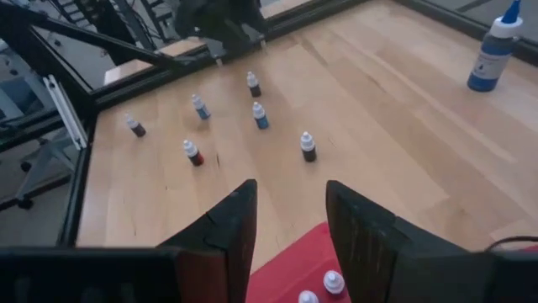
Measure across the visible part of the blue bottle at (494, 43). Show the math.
True span ~ 3.8 cm
Edges: (483, 38), (512, 52)
Span in pixels = sqrt((512 - 483)**2 + (52 - 38)**2) = 32 px
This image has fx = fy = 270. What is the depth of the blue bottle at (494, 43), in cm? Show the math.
Distance from the camera = focal length * true span / span in pixels = 270 * 3.8 / 32 = 32.1 cm
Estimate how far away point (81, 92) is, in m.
0.575
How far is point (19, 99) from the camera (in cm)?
142.8
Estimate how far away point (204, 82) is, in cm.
58.2
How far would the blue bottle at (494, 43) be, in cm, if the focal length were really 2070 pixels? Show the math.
Distance from the camera = focal length * true span / span in pixels = 2070 * 3.8 / 32 = 245.8 cm
